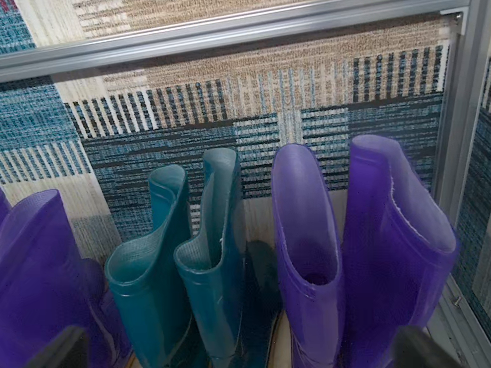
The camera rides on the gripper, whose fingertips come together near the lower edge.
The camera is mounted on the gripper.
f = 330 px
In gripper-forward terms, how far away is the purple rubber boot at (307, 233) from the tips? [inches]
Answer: 5.9
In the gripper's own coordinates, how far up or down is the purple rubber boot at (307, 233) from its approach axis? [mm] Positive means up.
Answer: -79
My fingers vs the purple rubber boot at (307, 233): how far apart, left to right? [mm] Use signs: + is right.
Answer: 51
